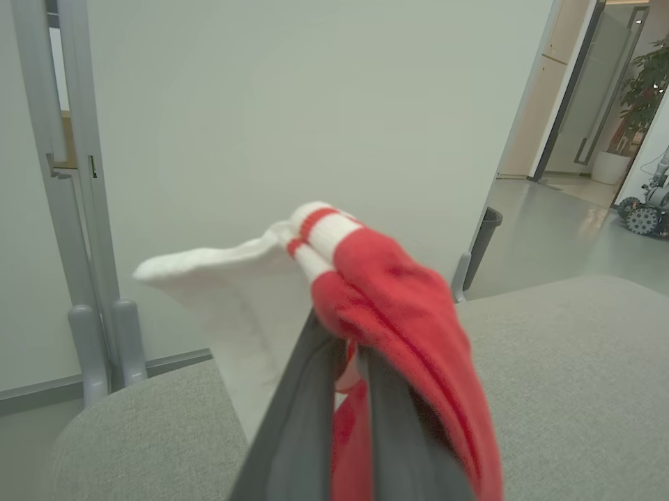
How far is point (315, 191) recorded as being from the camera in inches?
28.47

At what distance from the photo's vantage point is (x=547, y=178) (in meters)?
4.020

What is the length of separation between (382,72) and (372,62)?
30 mm

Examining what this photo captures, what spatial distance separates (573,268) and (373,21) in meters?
1.826

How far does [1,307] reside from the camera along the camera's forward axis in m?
0.539

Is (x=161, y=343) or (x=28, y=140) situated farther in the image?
(x=161, y=343)

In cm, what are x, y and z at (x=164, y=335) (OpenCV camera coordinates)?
(-35.1, 17.7, 70.8)

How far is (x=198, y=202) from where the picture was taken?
620 mm

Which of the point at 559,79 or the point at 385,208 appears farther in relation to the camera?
the point at 559,79

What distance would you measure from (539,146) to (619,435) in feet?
13.702

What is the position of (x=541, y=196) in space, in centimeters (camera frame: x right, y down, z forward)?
(196.8, -51.2, 319.7)

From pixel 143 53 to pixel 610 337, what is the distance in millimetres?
834

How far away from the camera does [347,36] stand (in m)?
0.613

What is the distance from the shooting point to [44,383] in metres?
0.629

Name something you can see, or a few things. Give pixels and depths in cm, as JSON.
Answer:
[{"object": "seat", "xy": [624, 390], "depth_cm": 41.7}]

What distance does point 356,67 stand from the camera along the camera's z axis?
25.45 inches

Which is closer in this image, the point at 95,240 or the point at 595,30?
the point at 95,240

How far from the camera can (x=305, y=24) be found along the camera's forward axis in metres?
0.571
